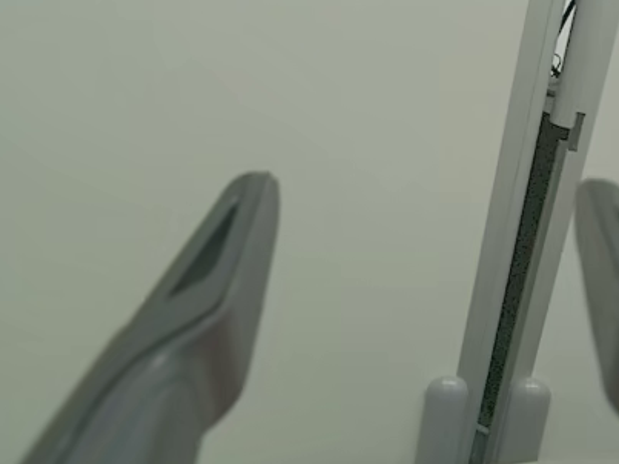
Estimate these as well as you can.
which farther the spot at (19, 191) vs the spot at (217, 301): spot at (19, 191)
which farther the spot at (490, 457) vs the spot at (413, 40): spot at (490, 457)
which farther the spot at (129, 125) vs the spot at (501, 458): spot at (501, 458)
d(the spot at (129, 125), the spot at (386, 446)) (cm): 37.4
